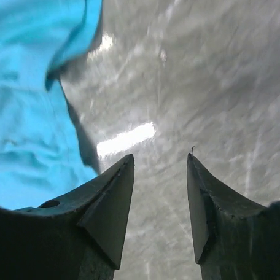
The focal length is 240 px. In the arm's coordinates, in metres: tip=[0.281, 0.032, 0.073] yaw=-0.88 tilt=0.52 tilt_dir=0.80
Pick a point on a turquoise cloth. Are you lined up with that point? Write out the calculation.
Turquoise cloth: pixel (17, 77)
Where the gripper would land: (167, 127)
Gap right in the picture: about -0.125 m
Gap up in the picture: about 0.042 m
Picture right, in the arm's axes = (cos(yaw), sin(yaw)) = (cos(-0.88), sin(-0.88)) = (0.637, -0.771)
Picture up, in the arm's axes = (-sin(yaw), cos(yaw)) = (0.771, 0.637)
Move = gap right * picture right + gap up * picture up = -0.125 * (0.637, -0.771) + 0.042 * (0.771, 0.637) = (-0.047, 0.123) m
New position = tip + move = (0.281, 0.032) + (-0.047, 0.123) = (0.234, 0.155) m
Length of the move = sqrt((-0.047)^2 + 0.123^2) = 0.132 m
Lined up (within 0.02 m)? 0.132 >= 0.02, so no
